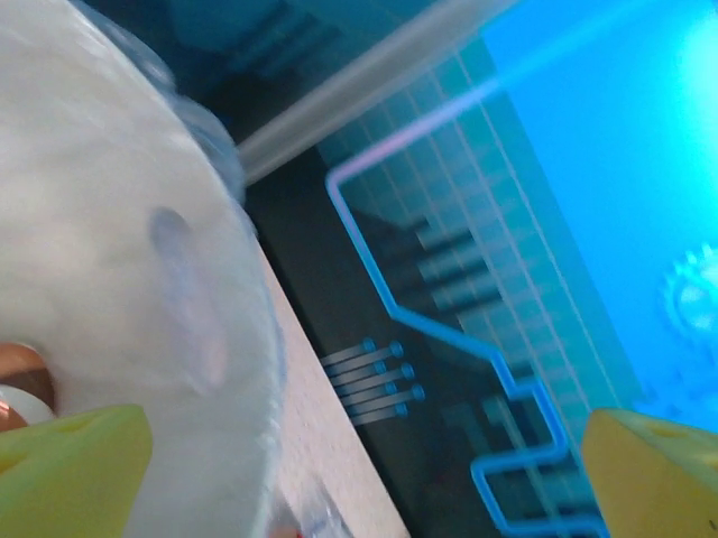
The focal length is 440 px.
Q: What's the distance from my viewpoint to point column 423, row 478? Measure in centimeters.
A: 68.6cm or so.
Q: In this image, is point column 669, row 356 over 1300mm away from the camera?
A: no
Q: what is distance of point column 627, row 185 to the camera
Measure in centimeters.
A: 47.5cm, roughly.
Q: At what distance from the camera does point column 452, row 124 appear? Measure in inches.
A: Estimated at 20.8in.
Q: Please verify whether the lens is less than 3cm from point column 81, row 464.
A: no
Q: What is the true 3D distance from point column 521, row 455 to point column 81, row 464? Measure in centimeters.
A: Somewhere around 64.9cm.
